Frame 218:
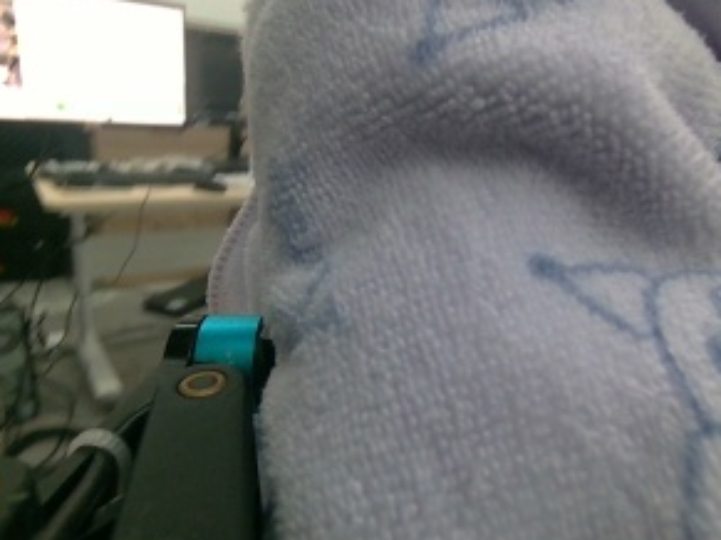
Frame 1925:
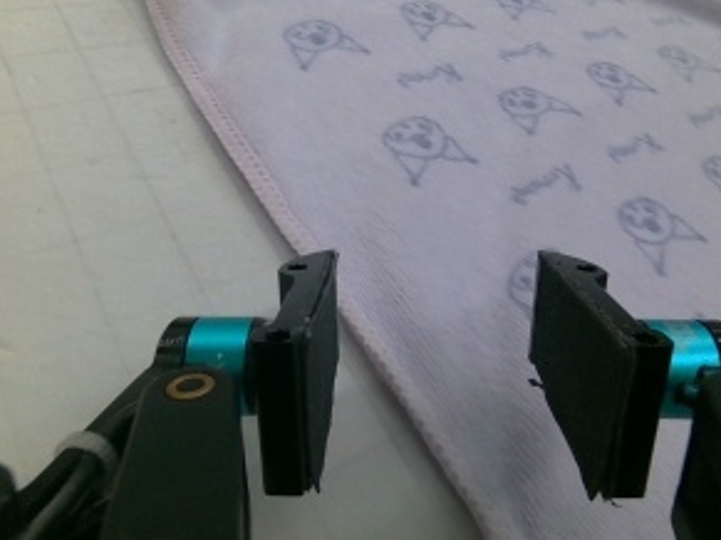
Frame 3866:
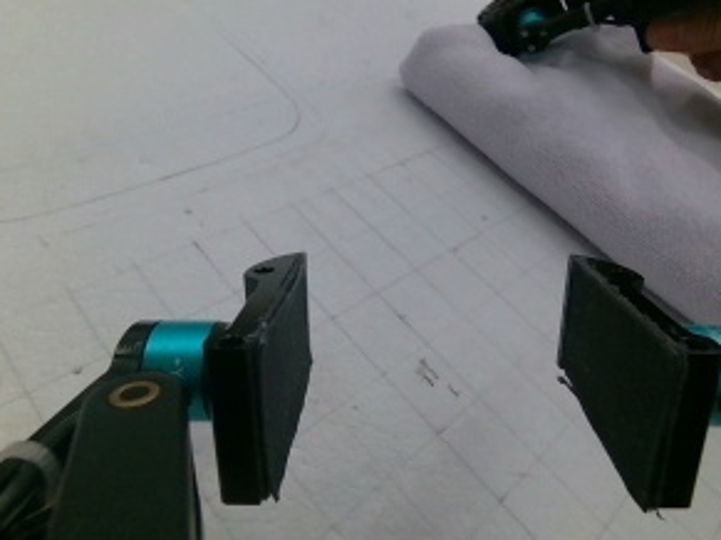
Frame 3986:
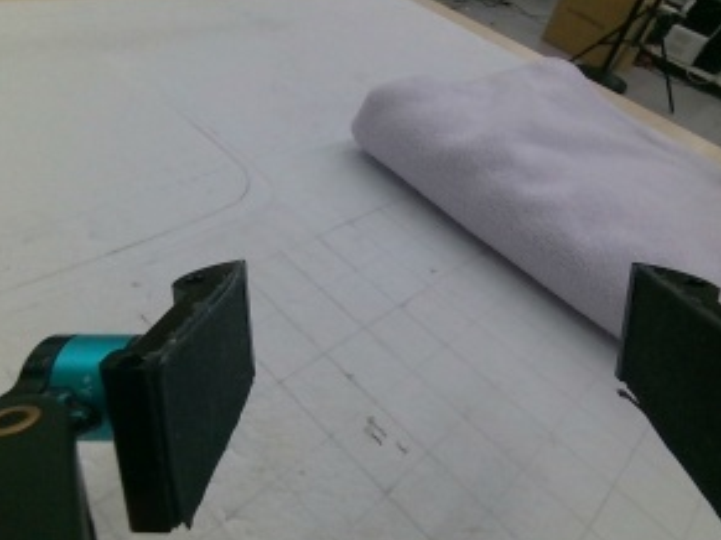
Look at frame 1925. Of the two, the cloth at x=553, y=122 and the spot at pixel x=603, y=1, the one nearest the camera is the cloth at x=553, y=122.
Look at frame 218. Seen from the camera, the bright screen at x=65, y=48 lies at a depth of 1.8 m.
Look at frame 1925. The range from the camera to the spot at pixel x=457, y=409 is 0.1 m.
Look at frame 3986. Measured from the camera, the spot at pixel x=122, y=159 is 0.2 m away.
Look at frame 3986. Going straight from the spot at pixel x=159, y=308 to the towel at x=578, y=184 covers 0.2 m.
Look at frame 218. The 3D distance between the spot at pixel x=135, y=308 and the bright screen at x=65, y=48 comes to 1.0 m.
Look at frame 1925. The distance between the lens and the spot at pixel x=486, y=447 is 0.1 m.
